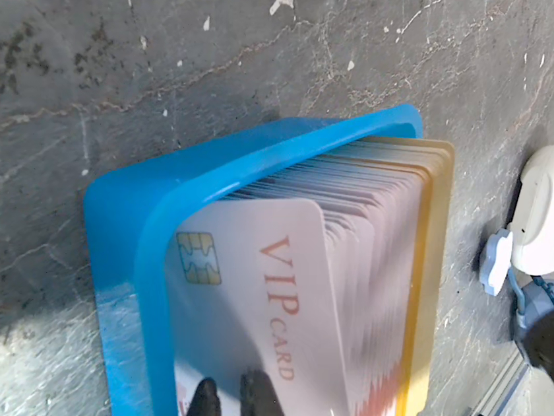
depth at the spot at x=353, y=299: 99 millimetres.
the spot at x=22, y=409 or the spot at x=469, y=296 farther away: The spot at x=469, y=296.
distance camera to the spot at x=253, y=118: 134 millimetres.
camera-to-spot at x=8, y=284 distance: 92 millimetres.
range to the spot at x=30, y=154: 87 millimetres.
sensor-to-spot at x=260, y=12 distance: 124 millimetres.
